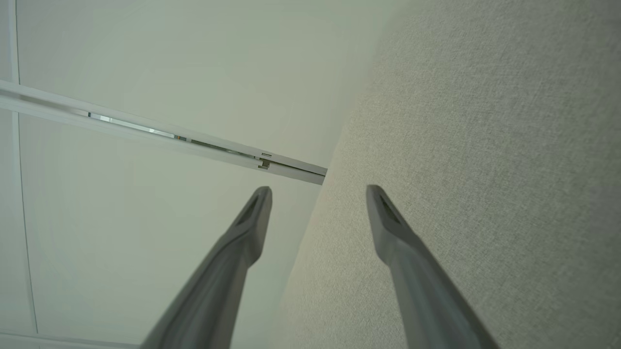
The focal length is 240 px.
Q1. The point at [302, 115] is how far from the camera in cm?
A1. 81.9

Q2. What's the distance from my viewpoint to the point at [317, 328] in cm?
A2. 36.7

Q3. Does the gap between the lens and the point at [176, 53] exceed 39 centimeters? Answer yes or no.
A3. Yes

